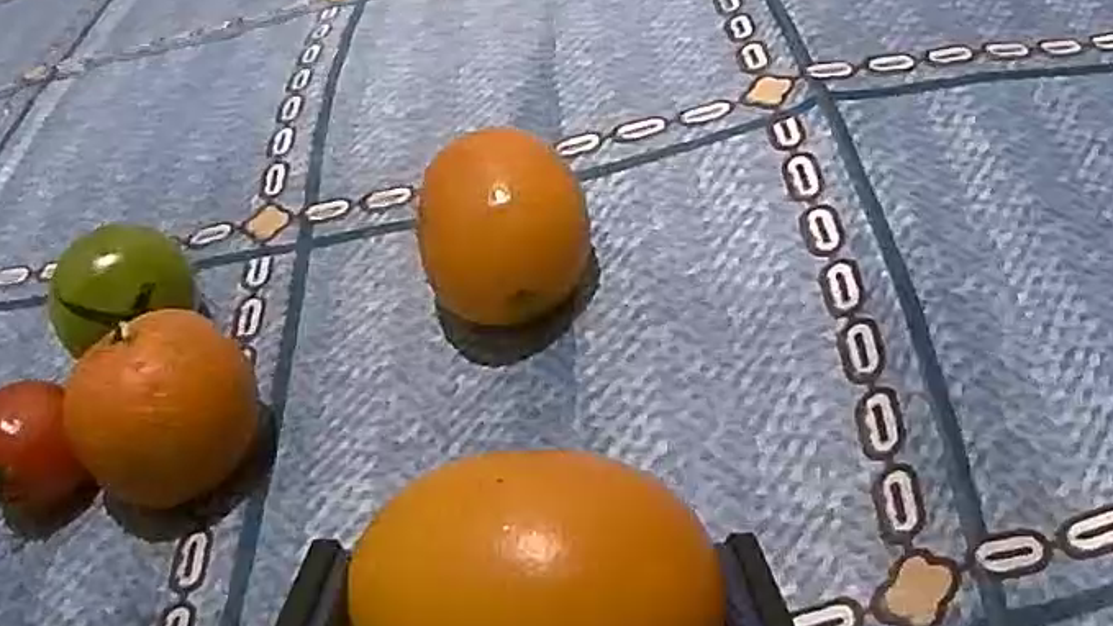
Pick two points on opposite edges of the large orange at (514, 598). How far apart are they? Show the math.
Actual size ≈ 4.2 cm
Endpoints: (346, 598), (725, 598)
Size in pixels = 725 - 346 = 379 px
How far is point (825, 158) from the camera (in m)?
0.209
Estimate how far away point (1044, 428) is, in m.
0.150
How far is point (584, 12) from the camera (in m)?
0.284
